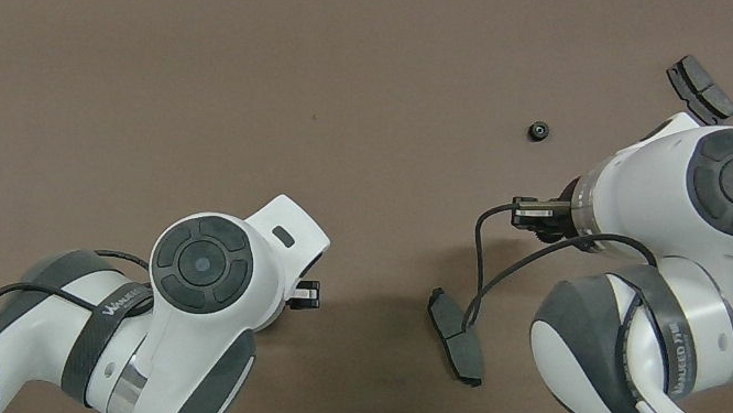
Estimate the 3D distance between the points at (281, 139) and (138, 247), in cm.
21.1
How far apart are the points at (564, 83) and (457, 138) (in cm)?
15.1
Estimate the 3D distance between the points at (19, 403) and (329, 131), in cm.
47.5
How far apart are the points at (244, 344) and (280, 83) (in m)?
0.441
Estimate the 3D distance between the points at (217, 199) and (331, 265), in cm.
15.6
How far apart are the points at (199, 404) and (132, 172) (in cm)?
42.2
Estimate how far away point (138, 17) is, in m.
0.921
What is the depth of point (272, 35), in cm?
92.1
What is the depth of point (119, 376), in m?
0.546
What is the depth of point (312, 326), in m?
0.872
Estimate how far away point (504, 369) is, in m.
0.863
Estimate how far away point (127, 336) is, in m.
0.549
